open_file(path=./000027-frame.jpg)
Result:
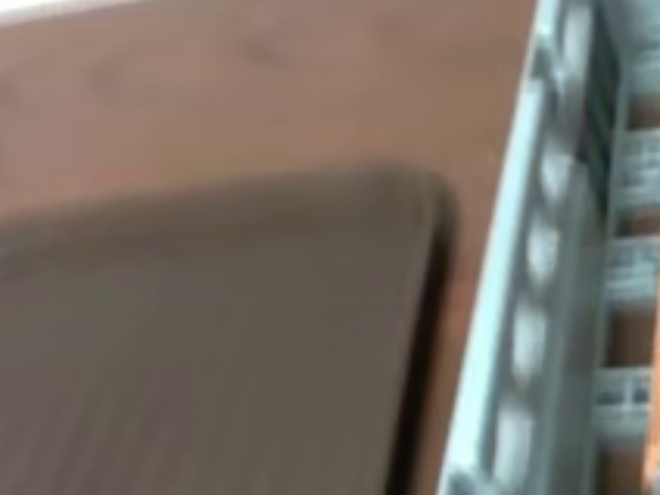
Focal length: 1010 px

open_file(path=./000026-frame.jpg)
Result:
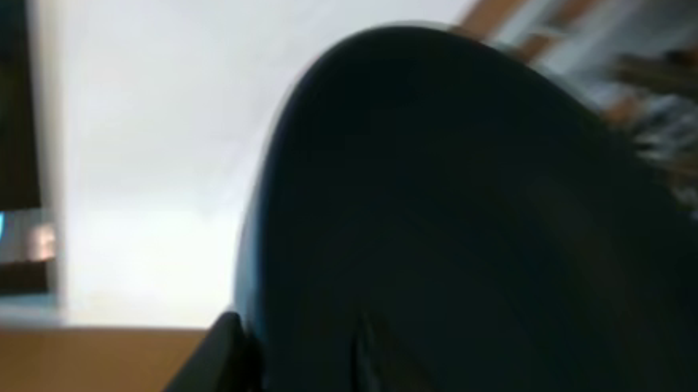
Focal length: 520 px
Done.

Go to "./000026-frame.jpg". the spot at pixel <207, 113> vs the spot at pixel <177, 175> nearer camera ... spot at pixel <207, 113>
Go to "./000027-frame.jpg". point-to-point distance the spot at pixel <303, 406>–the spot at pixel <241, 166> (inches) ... 7
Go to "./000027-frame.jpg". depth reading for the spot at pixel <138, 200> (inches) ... 23
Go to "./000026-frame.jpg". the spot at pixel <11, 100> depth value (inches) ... 53
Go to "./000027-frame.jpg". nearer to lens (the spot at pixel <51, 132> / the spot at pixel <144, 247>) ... spot at pixel <144, 247>
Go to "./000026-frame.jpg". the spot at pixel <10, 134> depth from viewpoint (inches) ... 52
